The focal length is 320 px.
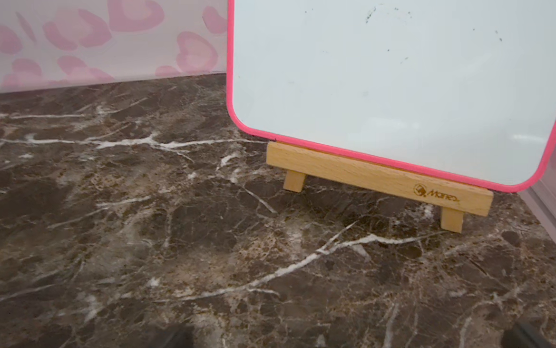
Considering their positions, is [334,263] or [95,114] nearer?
[334,263]

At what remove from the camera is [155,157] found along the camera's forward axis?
0.378 metres

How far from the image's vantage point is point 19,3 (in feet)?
1.486

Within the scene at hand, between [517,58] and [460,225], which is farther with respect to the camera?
[460,225]

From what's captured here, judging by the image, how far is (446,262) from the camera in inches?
10.13

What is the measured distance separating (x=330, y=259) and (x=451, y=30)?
0.196 m

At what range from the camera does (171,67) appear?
51.5 centimetres

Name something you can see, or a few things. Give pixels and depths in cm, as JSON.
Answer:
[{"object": "whiteboard", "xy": [408, 22], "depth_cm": 22.5}]

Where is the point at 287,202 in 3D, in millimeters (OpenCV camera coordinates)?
(12, 25, 319)

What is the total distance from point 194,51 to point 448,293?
1.465 feet

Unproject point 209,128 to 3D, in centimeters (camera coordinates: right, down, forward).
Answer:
(-7.6, -5.0, 40.1)

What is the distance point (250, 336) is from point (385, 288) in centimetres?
10.8

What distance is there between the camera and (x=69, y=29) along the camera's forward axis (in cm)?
47.6

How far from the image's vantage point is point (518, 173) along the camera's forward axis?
22.6 centimetres

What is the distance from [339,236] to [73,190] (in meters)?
0.262

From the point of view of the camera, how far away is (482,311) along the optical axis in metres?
0.228

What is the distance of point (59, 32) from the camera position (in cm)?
47.7

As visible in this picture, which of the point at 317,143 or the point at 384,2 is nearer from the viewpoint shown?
the point at 384,2
